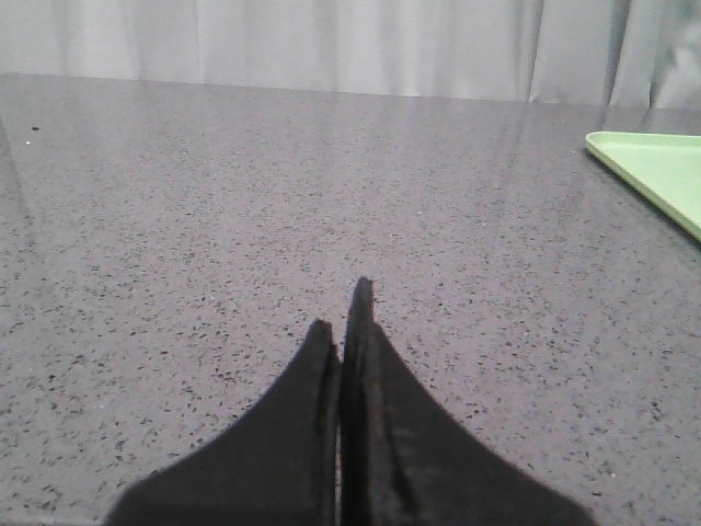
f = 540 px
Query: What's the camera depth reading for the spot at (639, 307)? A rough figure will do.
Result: Maybe 0.28m.
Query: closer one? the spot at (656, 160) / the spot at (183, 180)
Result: The spot at (183, 180), it seems.
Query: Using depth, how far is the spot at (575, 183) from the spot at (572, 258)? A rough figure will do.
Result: Estimated: 0.14m.
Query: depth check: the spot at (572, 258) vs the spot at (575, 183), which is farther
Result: The spot at (575, 183) is further away.
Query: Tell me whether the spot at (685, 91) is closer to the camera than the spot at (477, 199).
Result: No.
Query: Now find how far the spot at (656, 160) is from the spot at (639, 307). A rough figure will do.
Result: Just about 0.28m.
